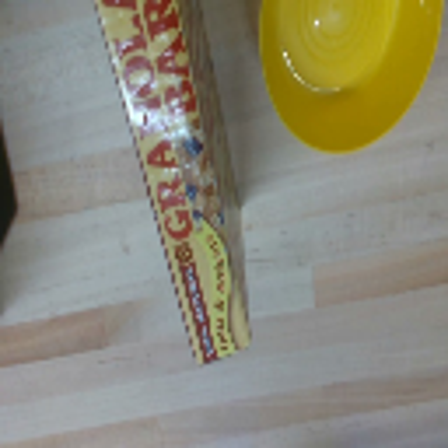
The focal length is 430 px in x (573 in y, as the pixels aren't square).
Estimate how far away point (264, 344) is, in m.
0.395
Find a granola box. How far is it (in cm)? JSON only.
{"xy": [183, 166], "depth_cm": 18.6}
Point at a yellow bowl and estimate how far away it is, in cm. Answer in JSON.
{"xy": [351, 68], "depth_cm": 31.5}
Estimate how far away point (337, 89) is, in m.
0.316
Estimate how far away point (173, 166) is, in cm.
18.5
